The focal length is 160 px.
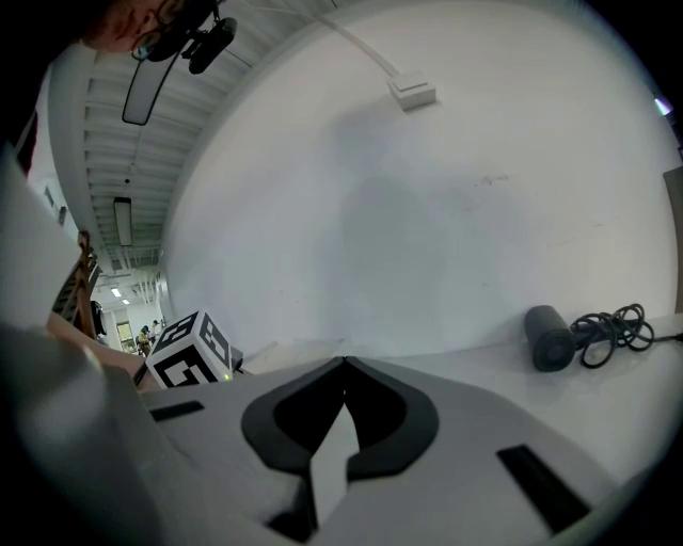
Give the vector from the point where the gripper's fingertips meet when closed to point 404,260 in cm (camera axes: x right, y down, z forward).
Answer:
(12.9, -8.4, 19.9)

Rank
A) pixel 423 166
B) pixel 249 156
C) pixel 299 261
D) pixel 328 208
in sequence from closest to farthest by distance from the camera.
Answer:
pixel 423 166 < pixel 328 208 < pixel 299 261 < pixel 249 156

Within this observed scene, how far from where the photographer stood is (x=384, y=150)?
0.957 ft

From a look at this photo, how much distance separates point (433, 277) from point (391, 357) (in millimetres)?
204

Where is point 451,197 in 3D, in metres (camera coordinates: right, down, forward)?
(0.203, -0.148, 0.250)

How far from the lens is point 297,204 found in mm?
410

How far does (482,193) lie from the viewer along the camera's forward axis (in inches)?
8.75

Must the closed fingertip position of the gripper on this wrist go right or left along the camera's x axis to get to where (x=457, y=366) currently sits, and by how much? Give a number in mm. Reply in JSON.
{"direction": "right", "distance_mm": 220}

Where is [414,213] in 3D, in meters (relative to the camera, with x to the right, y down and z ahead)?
(0.138, -0.122, 0.286)

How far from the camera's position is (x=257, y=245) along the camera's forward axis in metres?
0.50

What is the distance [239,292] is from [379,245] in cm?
58.2

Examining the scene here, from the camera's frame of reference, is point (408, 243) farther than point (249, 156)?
No

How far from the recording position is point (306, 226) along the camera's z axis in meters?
0.40

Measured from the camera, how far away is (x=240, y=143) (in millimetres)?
529

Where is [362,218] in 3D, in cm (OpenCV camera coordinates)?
(4.1, -12.6, 33.5)

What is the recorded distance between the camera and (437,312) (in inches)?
11.32

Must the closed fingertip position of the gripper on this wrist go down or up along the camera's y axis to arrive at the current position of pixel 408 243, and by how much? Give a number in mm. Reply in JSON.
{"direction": "up", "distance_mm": 117}

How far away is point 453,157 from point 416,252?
20.8cm

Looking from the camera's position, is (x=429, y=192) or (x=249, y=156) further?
(x=249, y=156)

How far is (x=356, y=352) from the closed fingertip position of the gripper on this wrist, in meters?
0.31

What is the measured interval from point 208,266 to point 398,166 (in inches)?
38.68

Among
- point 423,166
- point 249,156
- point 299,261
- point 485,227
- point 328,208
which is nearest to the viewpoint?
point 485,227

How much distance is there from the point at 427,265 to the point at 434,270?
1.8cm

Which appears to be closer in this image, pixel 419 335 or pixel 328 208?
pixel 419 335

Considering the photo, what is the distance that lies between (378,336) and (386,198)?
300mm

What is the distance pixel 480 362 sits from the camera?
21.8cm

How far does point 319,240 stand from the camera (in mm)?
389
